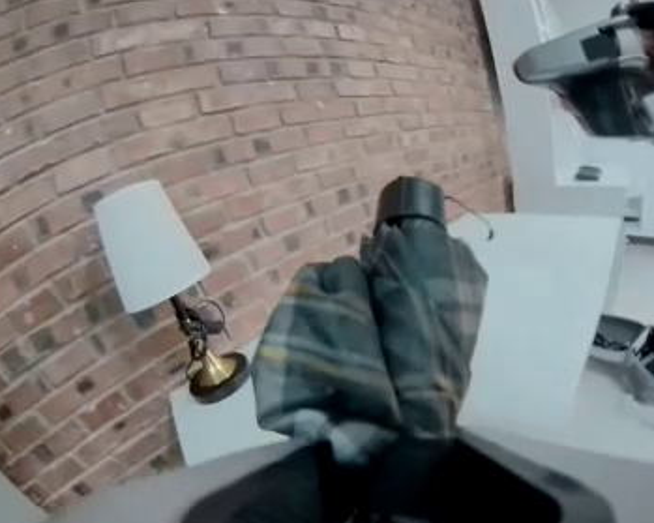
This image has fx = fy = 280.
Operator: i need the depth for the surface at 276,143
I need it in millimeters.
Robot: 663 mm
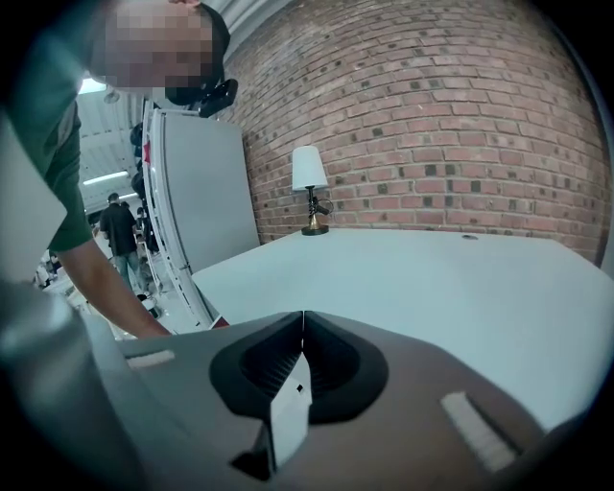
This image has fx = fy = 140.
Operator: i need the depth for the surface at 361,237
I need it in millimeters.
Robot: 516 mm
